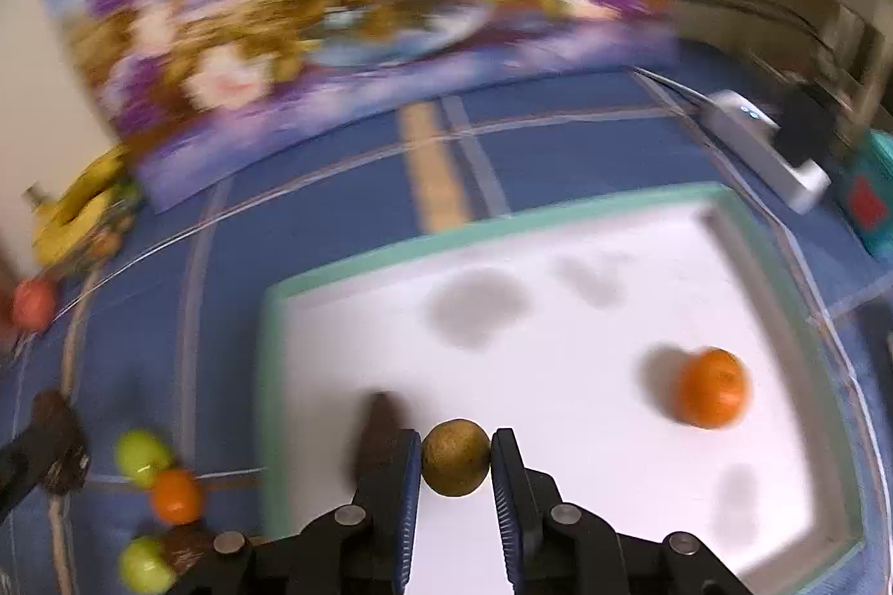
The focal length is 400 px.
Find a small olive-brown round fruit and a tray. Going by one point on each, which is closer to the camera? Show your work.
Small olive-brown round fruit: at (454, 453), depth ≈ 11.7 cm
Tray: at (554, 325), depth ≈ 20.4 cm
Compare the depths: 11.7 < 20.4
Answer: small olive-brown round fruit
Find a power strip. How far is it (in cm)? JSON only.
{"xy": [733, 119], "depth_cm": 22.4}
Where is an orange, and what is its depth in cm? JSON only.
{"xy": [711, 383], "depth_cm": 14.6}
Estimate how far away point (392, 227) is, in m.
0.248
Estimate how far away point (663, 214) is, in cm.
21.0
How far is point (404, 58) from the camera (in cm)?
28.1
